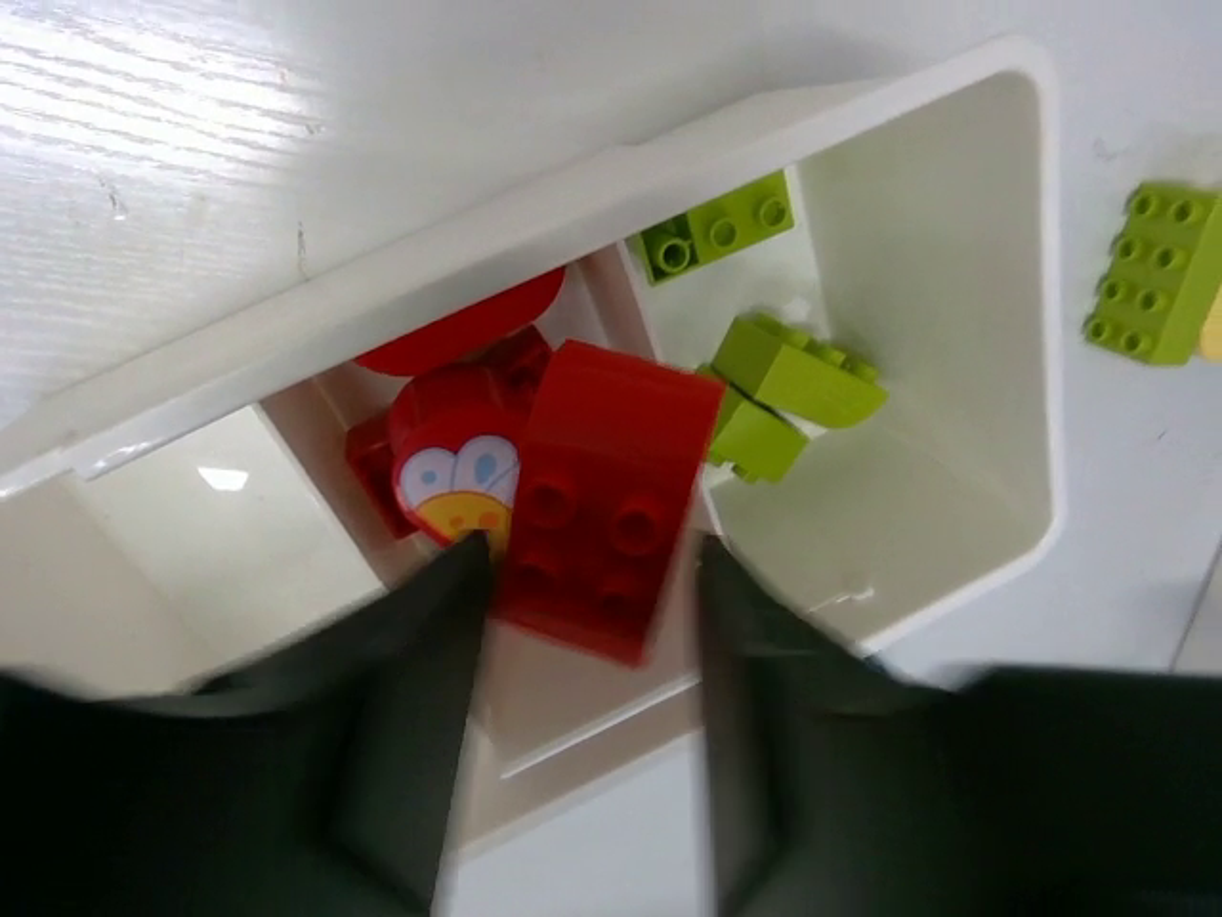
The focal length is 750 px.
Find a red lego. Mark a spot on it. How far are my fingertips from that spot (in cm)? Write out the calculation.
Where the fingertips would meet: at (580, 549), depth: about 14.9 cm
Red lego: at (617, 430), depth: about 13.1 cm
Forward = object depth - fingertip depth = 13.1 - 14.9 = -1.8 cm
Right of the fingertips: about 0.7 cm
Down from the fingertips: about -2.3 cm
Total distance = sqrt(forward^2 + right^2 + down^2) = sqrt((-1.8)^2 + 0.7^2 + (-2.3)^2) = 3.0 cm
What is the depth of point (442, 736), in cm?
11.3
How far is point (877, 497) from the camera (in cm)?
24.8
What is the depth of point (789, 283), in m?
0.25
